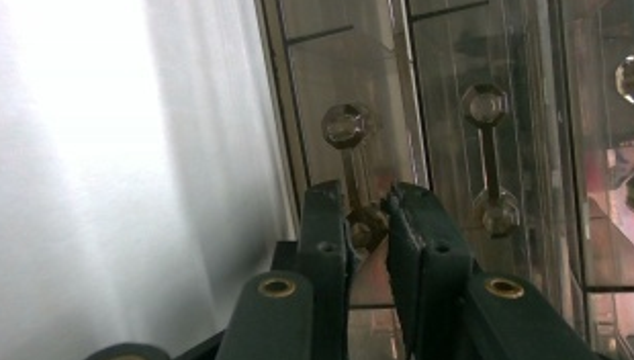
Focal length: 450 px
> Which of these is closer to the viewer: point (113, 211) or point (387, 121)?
point (113, 211)
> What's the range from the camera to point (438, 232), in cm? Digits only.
7.9
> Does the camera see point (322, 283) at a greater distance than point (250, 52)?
nope
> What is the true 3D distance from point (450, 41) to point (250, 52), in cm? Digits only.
4.9
